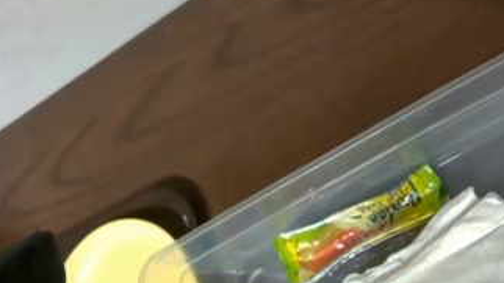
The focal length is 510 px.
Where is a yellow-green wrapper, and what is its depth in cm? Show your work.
Location: (313, 246)
Opposite edges: (285, 268), (439, 178)
Size in the image = √((439 − 285)² + (268 − 178)²) = 178 px
True size ≈ 12.7 cm
Depth = focal length × true size / size in the image = 510 × 12.7 / 178 = 36.4 cm
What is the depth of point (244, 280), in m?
0.417
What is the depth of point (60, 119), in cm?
59.6
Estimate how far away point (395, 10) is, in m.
0.434
